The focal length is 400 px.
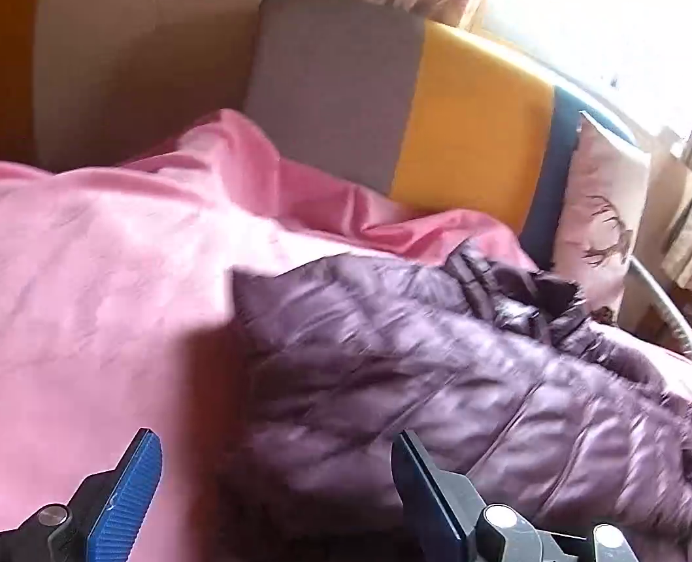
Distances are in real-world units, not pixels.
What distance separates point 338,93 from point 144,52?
64.2cm

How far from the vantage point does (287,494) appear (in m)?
0.16

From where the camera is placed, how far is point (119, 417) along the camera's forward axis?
0.19m

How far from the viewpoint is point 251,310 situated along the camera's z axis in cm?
24.3

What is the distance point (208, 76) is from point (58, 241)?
3.122 feet

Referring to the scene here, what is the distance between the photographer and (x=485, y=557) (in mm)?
63

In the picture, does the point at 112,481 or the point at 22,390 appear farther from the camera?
the point at 22,390

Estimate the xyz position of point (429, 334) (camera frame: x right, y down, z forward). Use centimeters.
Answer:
(5.3, 3.2, 24.7)

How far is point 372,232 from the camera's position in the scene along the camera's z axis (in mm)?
881

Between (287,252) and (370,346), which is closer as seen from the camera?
(370,346)

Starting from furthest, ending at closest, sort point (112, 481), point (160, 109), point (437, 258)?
point (160, 109), point (437, 258), point (112, 481)

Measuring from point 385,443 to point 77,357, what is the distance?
0.19 m

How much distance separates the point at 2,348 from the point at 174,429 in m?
0.14

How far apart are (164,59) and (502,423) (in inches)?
49.52

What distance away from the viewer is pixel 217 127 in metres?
0.73

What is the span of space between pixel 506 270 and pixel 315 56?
0.71 meters

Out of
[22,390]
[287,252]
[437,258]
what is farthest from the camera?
[437,258]

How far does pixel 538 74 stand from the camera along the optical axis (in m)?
0.91

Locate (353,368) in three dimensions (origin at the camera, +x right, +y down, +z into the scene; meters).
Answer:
(0.005, 0.046, 0.211)

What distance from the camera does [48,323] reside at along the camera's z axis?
0.725 ft

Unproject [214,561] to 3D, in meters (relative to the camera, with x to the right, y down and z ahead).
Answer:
(-0.055, 0.123, 0.139)

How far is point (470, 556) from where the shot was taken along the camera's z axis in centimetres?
6.3

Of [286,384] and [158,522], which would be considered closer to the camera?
[158,522]
